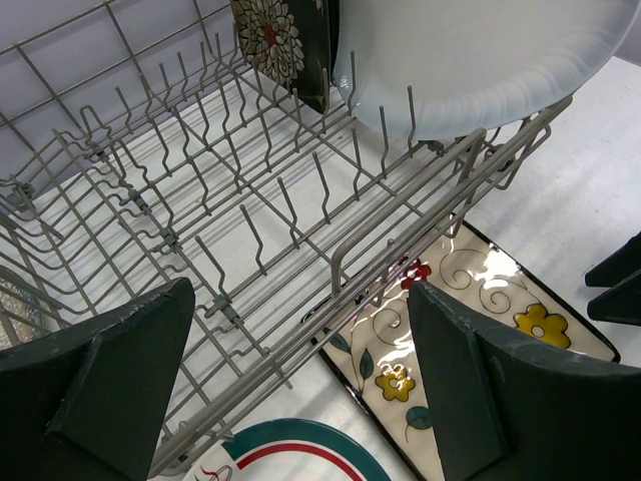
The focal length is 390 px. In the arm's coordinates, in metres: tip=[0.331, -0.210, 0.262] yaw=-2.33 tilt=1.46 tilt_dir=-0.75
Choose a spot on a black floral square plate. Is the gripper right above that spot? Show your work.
Black floral square plate: at (285, 35)
Going straight down, the gripper lands at: (329, 410)
Gap right in the image ≈ -0.039 m
Gap up in the image ≈ 0.400 m
Image right, in the arm's axes = (cos(yaw), sin(yaw)) = (cos(-2.33), sin(-2.33)) = (-0.688, -0.725)
Image up, in the arm's axes = (-sin(yaw), cos(yaw)) = (0.725, -0.688)
Move = gap right × image right + gap up × image up = -0.039 × (-0.688, -0.725) + 0.400 × (0.725, -0.688) = (0.317, -0.247) m
New position = tip + move = (0.331, -0.210) + (0.317, -0.247) = (0.648, -0.457) m
Length of the move = √(0.317² + (-0.247)²) = 0.402 m
Lined up (within 0.02 m)? 0.402 ≥ 0.02, so no
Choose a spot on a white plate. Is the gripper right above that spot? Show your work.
White plate: at (482, 62)
Going straight down, the gripper lands at: (329, 410)
Gap right in the image ≈ 0.153 m
Gap up in the image ≈ 0.270 m
Image right, in the arm's axes = (cos(yaw), sin(yaw)) = (cos(-2.33), sin(-2.33)) = (-0.688, -0.725)
Image up, in the arm's axes = (-sin(yaw), cos(yaw)) = (0.725, -0.688)
Move = gap right × image right + gap up × image up = 0.153 × (-0.688, -0.725) + 0.270 × (0.725, -0.688) = (0.090, -0.297) m
New position = tip + move = (0.331, -0.210) + (0.090, -0.297) = (0.421, -0.507) m
Length of the move = √(0.090² + (-0.297)²) = 0.310 m
Lined up (within 0.02 m)? 0.310 ≥ 0.02, so no
